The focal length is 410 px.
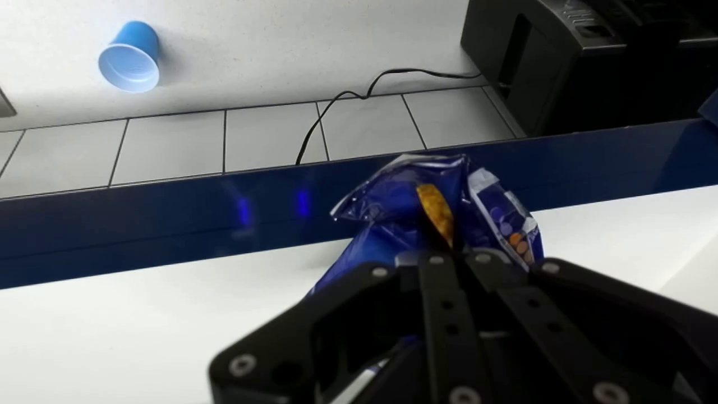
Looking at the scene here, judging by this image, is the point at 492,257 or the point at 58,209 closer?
the point at 492,257

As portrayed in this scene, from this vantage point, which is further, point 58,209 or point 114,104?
point 114,104

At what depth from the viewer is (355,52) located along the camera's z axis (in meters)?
0.84

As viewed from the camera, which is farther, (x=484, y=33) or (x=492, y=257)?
(x=484, y=33)

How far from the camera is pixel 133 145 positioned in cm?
81.1

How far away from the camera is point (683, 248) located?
0.35 metres

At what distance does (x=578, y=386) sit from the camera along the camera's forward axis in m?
0.07

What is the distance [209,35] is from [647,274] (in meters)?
0.77

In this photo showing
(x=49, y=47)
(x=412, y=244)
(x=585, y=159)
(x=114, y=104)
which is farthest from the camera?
(x=114, y=104)

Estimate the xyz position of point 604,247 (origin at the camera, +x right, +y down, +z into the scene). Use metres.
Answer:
(0.194, 0.037, 0.328)

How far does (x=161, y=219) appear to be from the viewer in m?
0.26

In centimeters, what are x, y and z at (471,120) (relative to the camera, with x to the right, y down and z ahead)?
(23.7, -17.7, 88.9)

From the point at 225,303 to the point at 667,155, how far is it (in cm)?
34.7

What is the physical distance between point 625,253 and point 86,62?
2.949 ft

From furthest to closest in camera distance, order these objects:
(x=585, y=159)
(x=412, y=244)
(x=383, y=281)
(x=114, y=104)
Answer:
(x=114, y=104) → (x=585, y=159) → (x=412, y=244) → (x=383, y=281)

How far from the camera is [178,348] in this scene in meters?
0.30

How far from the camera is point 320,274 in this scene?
0.27m

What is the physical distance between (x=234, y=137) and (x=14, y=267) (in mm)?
627

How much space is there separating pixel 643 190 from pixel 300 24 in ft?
2.20

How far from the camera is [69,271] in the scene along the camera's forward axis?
23.3 cm

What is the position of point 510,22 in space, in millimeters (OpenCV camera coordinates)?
(250, -301, 690)

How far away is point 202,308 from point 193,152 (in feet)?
1.97

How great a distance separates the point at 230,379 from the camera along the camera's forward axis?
0.270 feet
